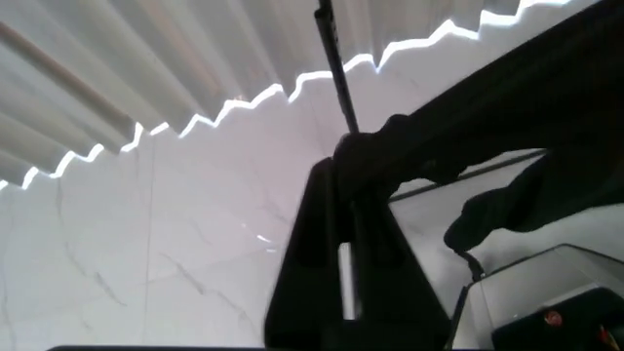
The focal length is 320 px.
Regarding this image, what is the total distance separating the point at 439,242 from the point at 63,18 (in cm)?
137.9

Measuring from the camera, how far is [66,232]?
1407 mm

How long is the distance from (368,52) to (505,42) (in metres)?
0.554

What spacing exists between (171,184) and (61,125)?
535mm

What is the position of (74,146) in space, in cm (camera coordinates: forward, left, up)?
(148.4, 111.0, 13.8)

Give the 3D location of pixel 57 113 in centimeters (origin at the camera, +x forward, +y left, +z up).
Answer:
(130.1, 104.7, 25.8)

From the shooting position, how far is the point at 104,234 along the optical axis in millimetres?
1357

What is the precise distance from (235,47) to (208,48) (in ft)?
0.334

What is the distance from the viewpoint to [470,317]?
0.709 metres

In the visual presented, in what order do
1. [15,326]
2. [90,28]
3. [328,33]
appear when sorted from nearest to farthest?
[328,33]
[90,28]
[15,326]

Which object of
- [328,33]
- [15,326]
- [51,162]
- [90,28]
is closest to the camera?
[328,33]

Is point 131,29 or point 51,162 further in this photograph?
point 51,162

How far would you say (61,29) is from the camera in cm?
100.0

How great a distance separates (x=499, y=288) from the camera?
2.339ft

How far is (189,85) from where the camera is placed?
1.313 metres

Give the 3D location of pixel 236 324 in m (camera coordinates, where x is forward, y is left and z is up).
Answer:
(1.086, 0.252, -0.509)

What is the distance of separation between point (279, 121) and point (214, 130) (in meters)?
0.307

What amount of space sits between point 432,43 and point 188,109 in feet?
3.661

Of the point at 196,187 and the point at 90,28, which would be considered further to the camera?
the point at 196,187

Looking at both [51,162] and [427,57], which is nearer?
[427,57]

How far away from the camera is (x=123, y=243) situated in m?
1.317

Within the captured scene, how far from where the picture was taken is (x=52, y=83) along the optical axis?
116.2cm

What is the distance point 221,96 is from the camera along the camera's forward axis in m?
1.429
